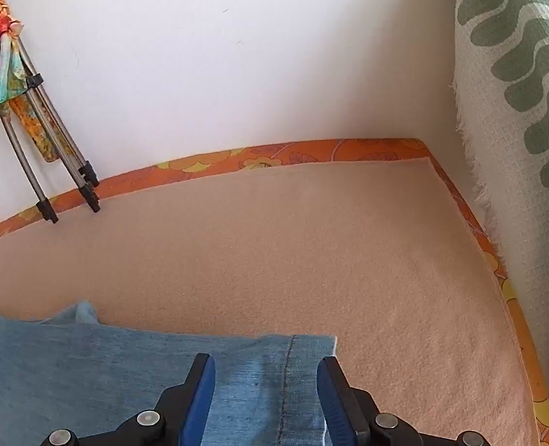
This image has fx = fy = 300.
Prompt: Estimate, in the real 3D scene, the distance from the point at (358, 95) to the point at (107, 129). No need to be exact. Answer in a sentence.
Response: Going straight from the point at (358, 95) to the point at (107, 129) covers 42 centimetres.

Prompt: Check whether the point at (489, 181) lies at a greater depth than the point at (418, 160). (Y/N)
Response: N

Prompt: I want to know how far the point at (54, 419) is from the camera. No need to be exact. Answer in a sentence.
Response: The point at (54, 419) lies at roughly 17 centimetres from the camera.

